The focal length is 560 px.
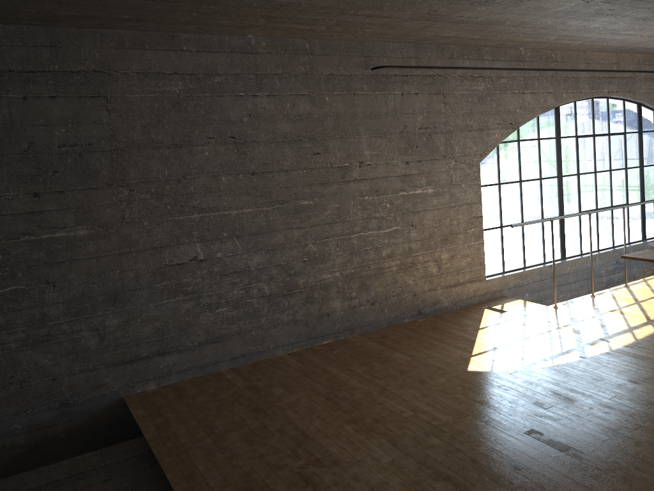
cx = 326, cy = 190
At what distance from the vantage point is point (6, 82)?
3520mm

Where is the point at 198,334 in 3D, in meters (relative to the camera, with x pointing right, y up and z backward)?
(-0.95, -1.06, -4.17)

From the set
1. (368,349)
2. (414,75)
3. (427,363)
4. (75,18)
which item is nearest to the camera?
(75,18)

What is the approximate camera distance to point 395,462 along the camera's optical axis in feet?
9.32

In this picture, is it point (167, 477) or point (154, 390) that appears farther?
point (154, 390)

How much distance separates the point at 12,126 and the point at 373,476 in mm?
2950

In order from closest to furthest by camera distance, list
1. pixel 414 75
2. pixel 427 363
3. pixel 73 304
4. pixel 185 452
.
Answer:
pixel 185 452
pixel 73 304
pixel 427 363
pixel 414 75

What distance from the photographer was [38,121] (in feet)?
11.9

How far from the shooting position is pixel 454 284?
542 centimetres

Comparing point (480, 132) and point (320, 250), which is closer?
point (320, 250)

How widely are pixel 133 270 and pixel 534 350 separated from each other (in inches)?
117

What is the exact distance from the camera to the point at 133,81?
3.90 meters

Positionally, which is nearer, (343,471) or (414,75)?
(343,471)

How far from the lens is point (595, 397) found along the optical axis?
339 centimetres

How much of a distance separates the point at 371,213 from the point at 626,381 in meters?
2.26

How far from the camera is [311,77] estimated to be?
460 cm

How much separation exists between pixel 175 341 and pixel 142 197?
107 centimetres

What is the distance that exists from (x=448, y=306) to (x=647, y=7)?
9.90 ft

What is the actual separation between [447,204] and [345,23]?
6.80 ft

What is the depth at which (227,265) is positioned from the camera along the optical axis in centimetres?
427

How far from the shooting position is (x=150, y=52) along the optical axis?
13.0 feet

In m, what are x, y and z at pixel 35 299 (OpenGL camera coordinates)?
(-1.88, -0.70, -3.63)

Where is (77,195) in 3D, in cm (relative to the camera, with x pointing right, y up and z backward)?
(-165, -3, -374)
